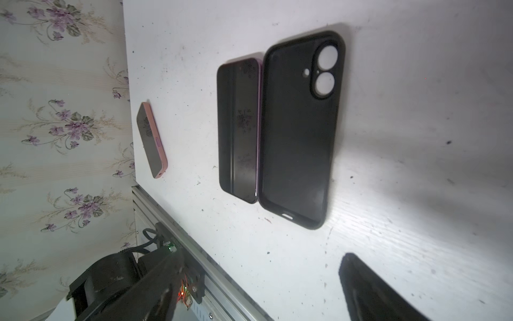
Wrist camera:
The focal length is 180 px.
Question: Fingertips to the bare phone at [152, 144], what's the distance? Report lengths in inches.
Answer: about 14.9 in

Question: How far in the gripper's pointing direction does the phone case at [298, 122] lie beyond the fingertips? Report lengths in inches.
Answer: about 3.8 in

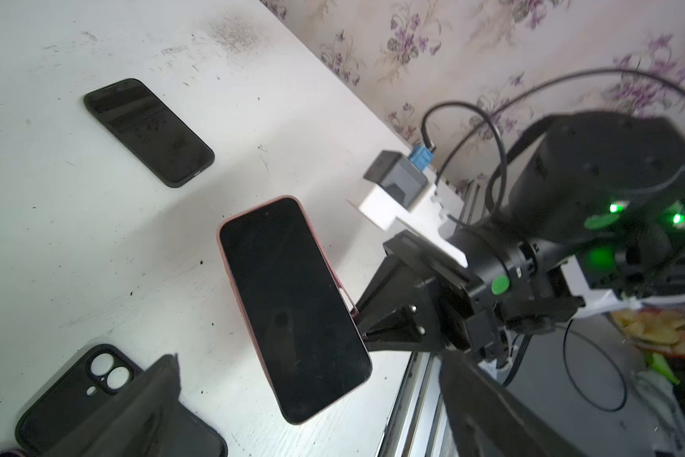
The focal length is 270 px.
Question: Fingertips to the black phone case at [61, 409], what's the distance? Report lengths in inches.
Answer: about 9.8 in

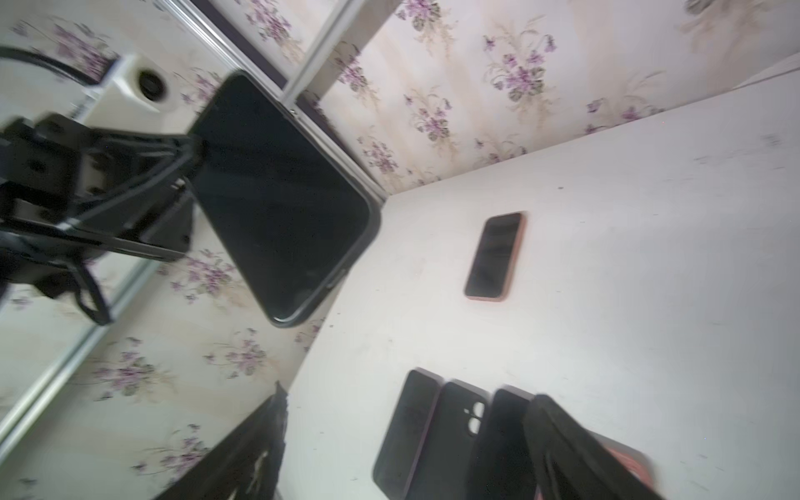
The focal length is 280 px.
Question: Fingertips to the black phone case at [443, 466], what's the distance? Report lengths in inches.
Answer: about 12.4 in

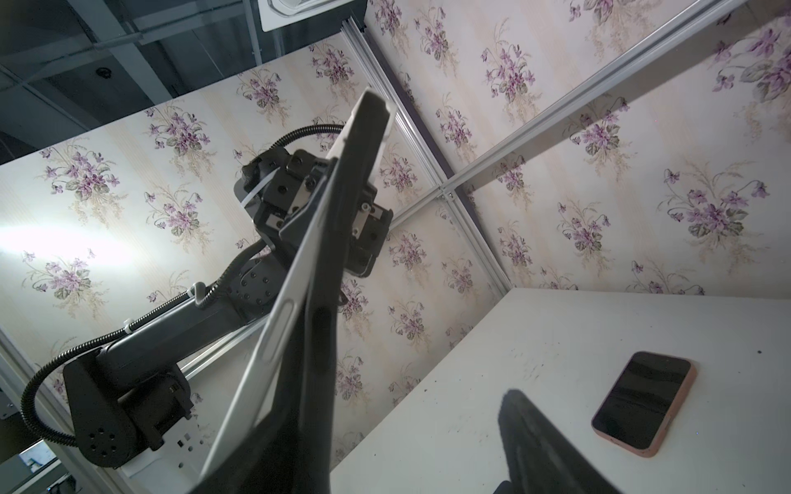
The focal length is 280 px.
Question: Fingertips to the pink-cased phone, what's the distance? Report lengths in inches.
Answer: about 16.5 in

